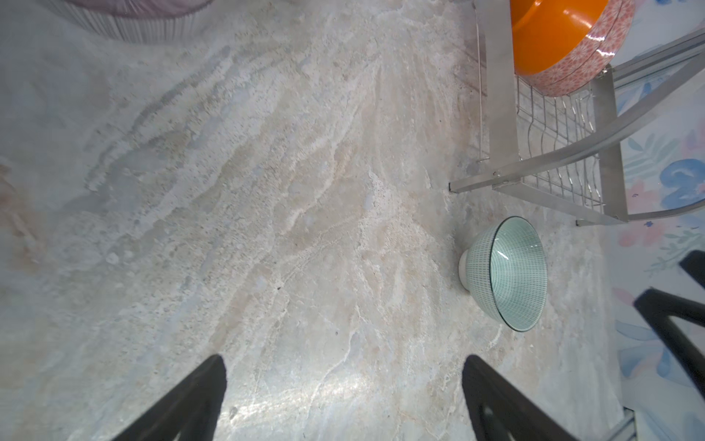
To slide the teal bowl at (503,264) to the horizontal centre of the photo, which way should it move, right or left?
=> left
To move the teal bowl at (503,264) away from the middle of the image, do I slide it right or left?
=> right
